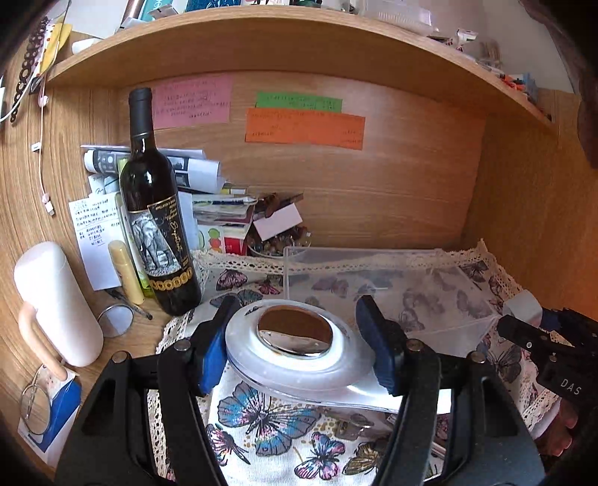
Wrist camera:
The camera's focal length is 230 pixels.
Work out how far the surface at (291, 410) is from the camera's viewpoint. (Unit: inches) Around 7.0 inches.
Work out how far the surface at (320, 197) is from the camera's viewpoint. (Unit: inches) Around 16.7 inches.
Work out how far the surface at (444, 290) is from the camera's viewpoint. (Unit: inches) Around 13.6 inches.
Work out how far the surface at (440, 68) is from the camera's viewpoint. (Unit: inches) Around 6.5 inches.
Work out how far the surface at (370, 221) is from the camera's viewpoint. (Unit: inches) Around 18.0 inches.
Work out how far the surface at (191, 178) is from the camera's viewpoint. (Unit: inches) Around 10.5 inches.
